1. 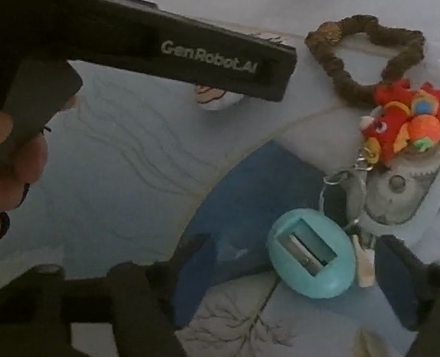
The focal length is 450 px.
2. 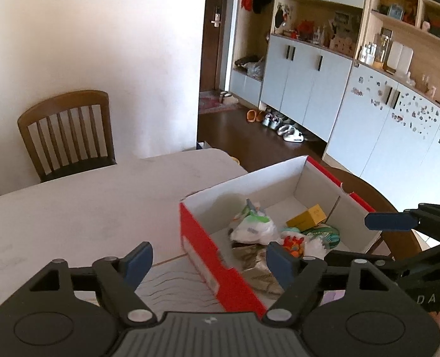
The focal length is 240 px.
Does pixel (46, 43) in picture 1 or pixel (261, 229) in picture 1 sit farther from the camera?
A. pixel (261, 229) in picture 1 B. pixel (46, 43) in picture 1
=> A.
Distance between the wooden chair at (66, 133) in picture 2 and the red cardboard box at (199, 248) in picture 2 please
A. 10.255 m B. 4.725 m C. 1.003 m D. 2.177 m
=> C.
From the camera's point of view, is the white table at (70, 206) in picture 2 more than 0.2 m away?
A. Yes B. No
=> A.
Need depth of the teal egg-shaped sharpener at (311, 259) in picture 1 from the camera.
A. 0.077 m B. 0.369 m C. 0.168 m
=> C.
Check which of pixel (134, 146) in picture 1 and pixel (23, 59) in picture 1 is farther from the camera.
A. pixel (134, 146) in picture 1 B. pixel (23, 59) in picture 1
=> A.
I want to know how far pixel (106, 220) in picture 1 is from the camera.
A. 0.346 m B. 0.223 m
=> B.
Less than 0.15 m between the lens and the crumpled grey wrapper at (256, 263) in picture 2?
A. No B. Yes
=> A.
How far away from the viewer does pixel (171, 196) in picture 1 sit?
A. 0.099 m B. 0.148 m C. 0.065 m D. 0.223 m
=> D.
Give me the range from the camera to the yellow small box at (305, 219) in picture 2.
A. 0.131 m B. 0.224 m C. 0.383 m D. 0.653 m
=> C.
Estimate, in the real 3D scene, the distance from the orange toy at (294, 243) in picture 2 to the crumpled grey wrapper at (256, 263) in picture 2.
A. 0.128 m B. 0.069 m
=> B.
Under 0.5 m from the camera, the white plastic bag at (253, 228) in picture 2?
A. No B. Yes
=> B.
